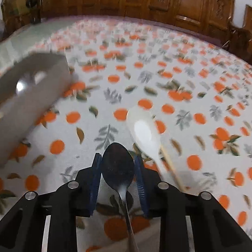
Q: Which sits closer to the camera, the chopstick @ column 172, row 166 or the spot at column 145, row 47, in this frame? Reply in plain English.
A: The closer one is the chopstick @ column 172, row 166.
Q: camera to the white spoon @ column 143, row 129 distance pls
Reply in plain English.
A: Maybe 17.1cm.
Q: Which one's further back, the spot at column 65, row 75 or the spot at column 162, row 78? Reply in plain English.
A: The spot at column 162, row 78, by depth.
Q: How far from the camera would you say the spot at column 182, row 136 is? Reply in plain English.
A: Approximately 17.8cm.
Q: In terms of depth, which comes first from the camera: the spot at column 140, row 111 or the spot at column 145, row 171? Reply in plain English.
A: The spot at column 145, row 171 is nearer.
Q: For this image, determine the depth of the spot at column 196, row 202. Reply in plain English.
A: Depth: 6.7cm.
